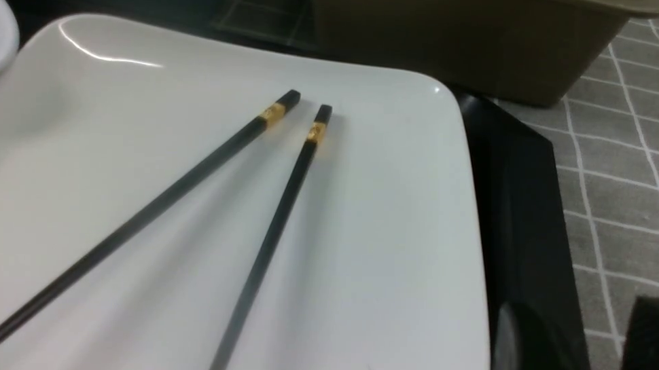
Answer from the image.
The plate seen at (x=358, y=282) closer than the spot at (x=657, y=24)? yes
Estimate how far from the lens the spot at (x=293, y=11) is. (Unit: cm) approx. 44.3 cm
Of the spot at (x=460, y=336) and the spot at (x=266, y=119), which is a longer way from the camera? the spot at (x=266, y=119)
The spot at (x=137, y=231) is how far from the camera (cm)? approx. 26.6 cm
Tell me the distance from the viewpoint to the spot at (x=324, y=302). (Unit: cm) approx. 25.1 cm
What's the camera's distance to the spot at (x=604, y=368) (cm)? approx. 25.3 cm
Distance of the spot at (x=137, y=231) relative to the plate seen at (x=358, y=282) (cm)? approx. 9.6 cm
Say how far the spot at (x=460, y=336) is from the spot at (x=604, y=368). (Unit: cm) approx. 6.6 cm
